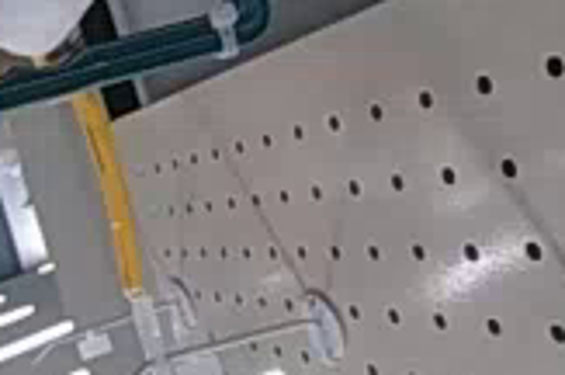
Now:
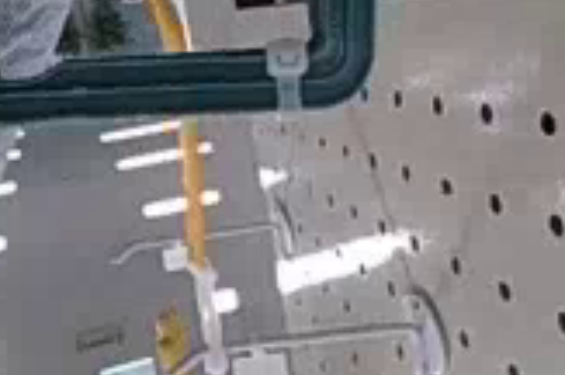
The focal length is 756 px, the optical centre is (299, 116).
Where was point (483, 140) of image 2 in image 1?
[336, 144]
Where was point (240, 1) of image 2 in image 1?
[115, 112]
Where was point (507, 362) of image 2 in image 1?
[388, 309]
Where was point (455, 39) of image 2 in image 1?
[303, 77]
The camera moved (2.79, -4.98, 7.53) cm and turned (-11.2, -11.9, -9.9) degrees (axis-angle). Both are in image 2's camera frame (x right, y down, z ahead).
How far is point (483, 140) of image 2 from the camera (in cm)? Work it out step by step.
Same point in image 1: (336, 144)
Lens distortion: small
Without the rotation = (336, 144) rotated by (11.2, 11.9, 9.9) degrees = (506, 14)
Disparity in y = 14 - 140 = -126 px
Pixels from centre = 14 - 116 = -102 px
Depth = (focal length × move down - pixels from centre × move ahead) / disparity = (756 × (-4.98) - (-102) × 7.53) / (-126) = (-3764.88 - (-768.06)) / (-126) = -2996.82 / (-126) = 23.8 cm
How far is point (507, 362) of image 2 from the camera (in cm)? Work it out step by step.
Same point in image 1: (388, 309)
Lens distortion: small
Without the rotation = (388, 309) rotated by (11.2, 11.9, 9.9) degrees = (525, 188)
Disparity in y = 188 - 362 = -174 px
Pixels from centre = 188 - 116 = 72 px
Depth = (focal length × move down - pixels from centre × move ahead) / disparity = (756 × (-4.98) - 72 × 7.53) / (-174) = (-3764.88 - 542.16) / (-174) = -4307.04 / (-174) = 24.8 cm
